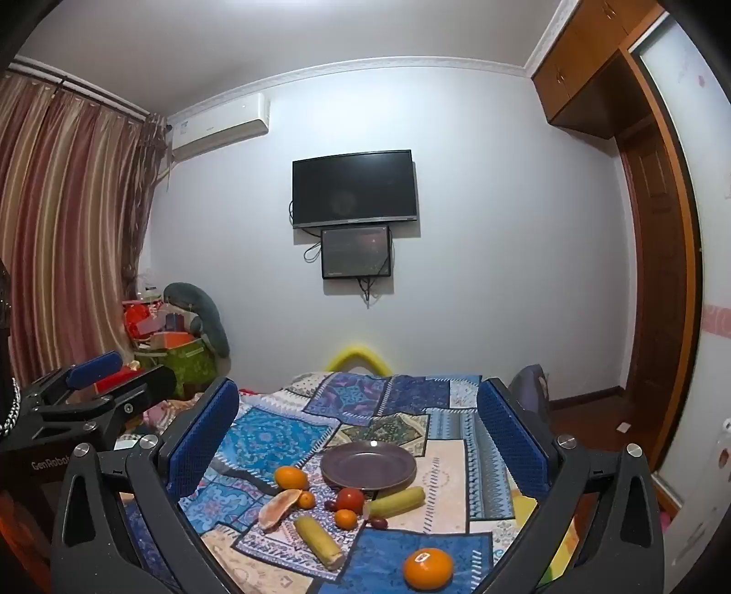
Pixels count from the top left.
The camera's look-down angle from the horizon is 5 degrees.
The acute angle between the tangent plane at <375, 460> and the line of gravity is 88 degrees.
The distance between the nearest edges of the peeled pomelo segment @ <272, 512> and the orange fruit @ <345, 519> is 78 millimeters.
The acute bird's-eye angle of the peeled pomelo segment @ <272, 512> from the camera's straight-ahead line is 22 degrees.
